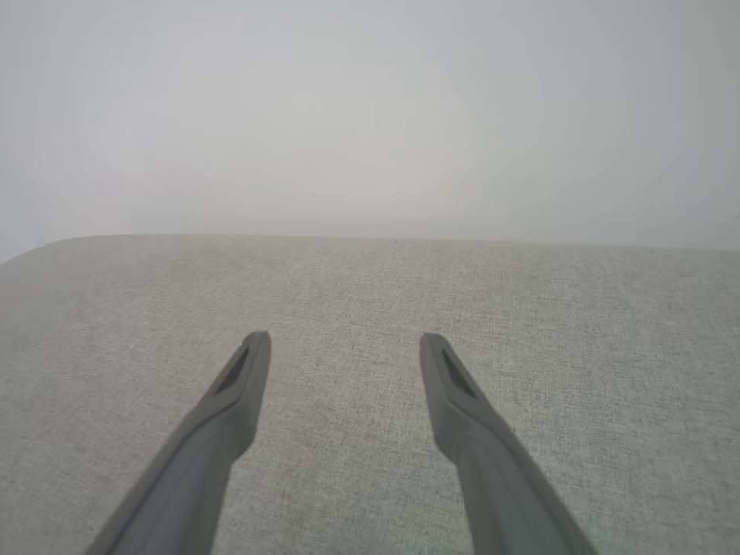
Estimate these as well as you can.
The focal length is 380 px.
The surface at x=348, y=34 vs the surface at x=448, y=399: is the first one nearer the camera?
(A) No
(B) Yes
(A)
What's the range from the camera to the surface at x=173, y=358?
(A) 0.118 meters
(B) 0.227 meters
(B)
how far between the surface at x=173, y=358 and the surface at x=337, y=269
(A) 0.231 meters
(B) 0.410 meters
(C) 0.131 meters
(C)
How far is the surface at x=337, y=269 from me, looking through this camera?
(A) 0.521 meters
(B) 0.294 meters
(B)
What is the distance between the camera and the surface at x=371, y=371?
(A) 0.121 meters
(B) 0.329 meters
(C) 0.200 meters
(C)
